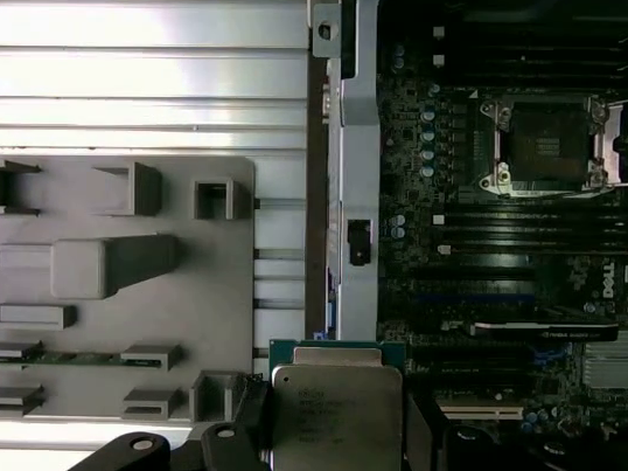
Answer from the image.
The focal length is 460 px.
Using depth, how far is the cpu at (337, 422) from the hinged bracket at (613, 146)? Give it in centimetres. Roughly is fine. 31
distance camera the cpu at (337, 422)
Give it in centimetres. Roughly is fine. 15
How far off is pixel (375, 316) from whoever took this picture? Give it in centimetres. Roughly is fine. 20
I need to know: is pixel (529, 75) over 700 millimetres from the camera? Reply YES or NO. NO
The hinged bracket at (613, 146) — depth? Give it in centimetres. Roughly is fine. 34
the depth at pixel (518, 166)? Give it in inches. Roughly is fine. 14
